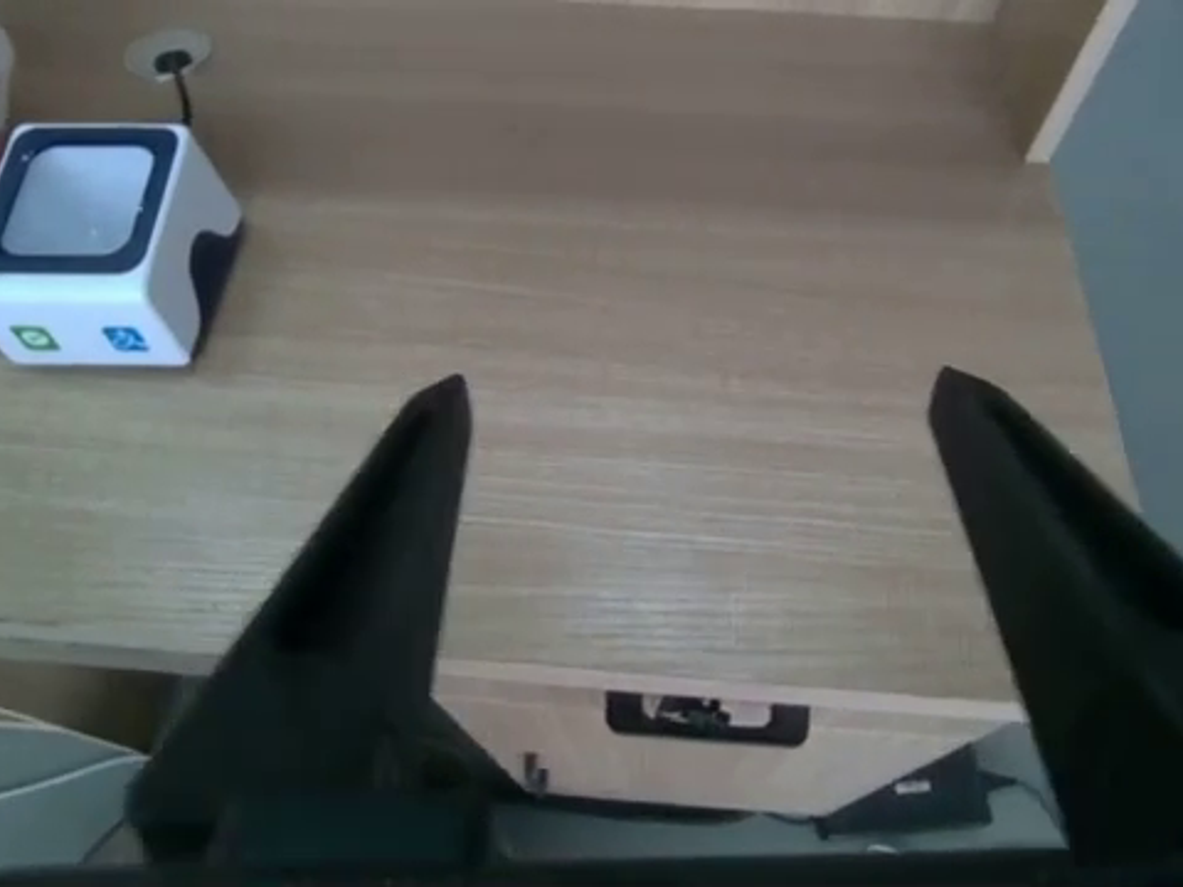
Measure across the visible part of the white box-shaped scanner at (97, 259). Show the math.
Real size ≈ 12.5 cm
Opposite edges: (95, 362), (100, 123)
Size in pixels = √((100 − 95)² + (362 − 123)²) = 239 px
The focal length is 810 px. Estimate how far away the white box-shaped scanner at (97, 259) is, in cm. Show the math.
Depth = focal length × real size / size in pixels = 810 × 12.5 / 239 = 42.4 cm
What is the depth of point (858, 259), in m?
0.470
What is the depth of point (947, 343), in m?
0.441
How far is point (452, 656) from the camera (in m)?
0.352
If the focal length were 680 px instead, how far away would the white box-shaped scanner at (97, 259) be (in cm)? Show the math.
Depth = focal length × real size / size in pixels = 680 × 12.5 / 239 = 35.6 cm
